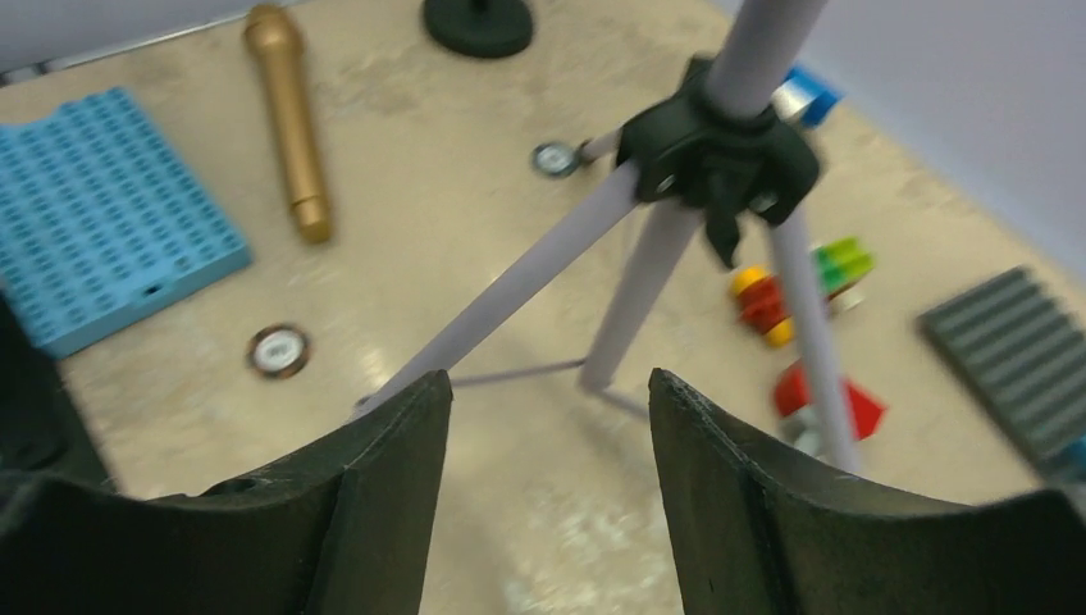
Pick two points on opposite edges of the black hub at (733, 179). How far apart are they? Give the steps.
Physical size ~ 5.4 cm
Edges: (654, 105), (780, 223)
Size in pixels = sqrt((780 - 654)**2 + (223 - 105)**2) = 173 px
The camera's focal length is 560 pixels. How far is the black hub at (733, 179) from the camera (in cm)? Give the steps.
Distance = focal length * physical size / size in pixels = 560 * 5.4 / 173 = 17.5 cm
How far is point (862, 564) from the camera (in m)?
0.049
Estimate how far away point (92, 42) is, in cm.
50.2
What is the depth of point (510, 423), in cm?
36.5
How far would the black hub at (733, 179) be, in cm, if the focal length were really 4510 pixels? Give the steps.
Distance = focal length * physical size / size in pixels = 4510 * 5.4 / 173 = 140.8 cm
